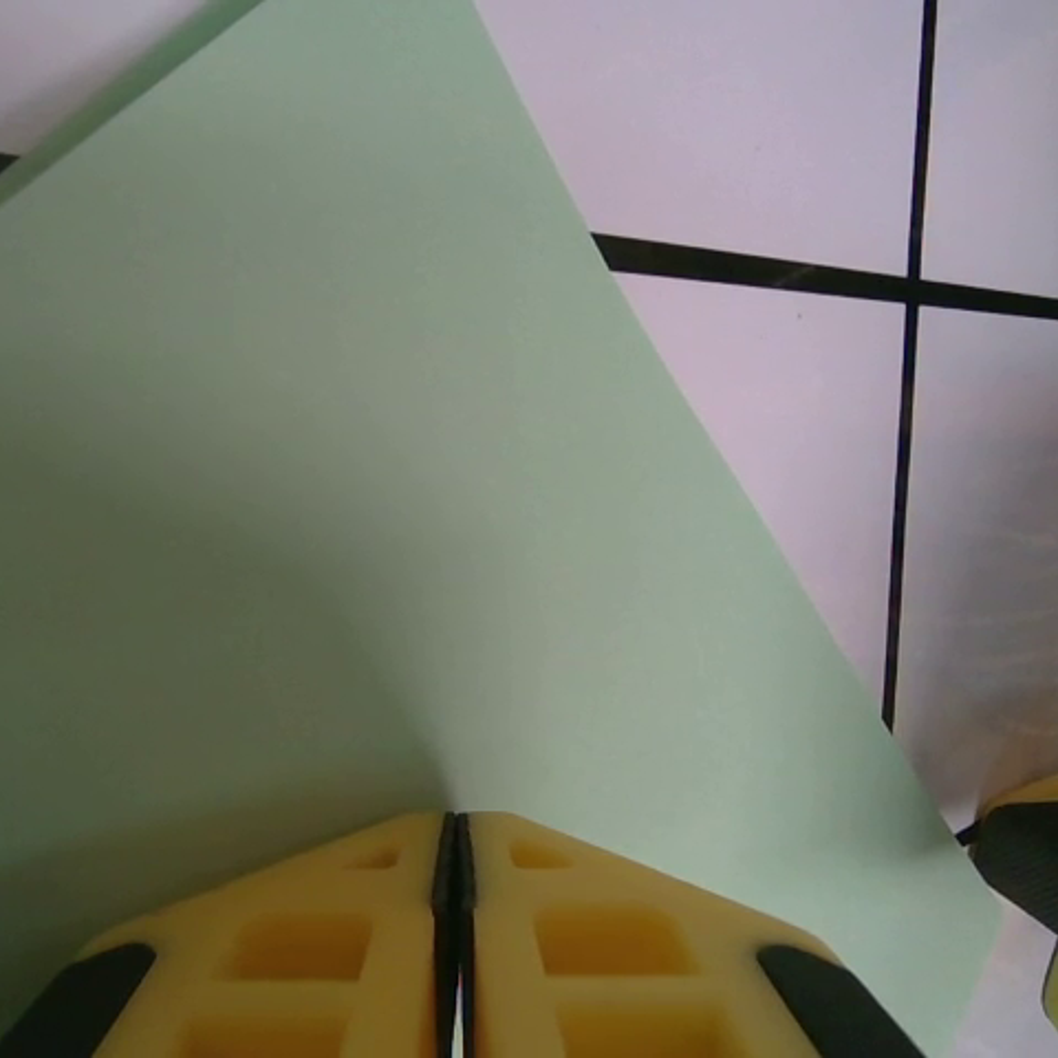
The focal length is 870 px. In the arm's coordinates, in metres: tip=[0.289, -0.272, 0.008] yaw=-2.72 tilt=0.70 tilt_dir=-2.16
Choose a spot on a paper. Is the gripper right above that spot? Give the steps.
Paper: pixel (247, 552)
Going straight down, the gripper lands at: (452, 850)
Offset right in the picture ≈ -0.023 m
Offset up in the picture ≈ 0.034 m
Picture right, in the arm's axes = (cos(yaw), sin(yaw)) = (cos(-2.72), sin(-2.72)) = (-0.912, -0.409)
Picture up, in the arm's axes = (-sin(yaw), cos(yaw)) = (0.409, -0.912)
Move = offset right · picture right + offset up · picture up = -0.023 · (-0.912, -0.409) + 0.034 · (0.409, -0.912) = (0.035, -0.022) m
New position = tip + move = (0.289, -0.272) + (0.035, -0.022) = (0.324, -0.294) m
Length of the move = √(0.035² + (-0.022)²) = 0.041 m
Lined up (within 0.02 m)? 0.041 ≥ 0.02, so no
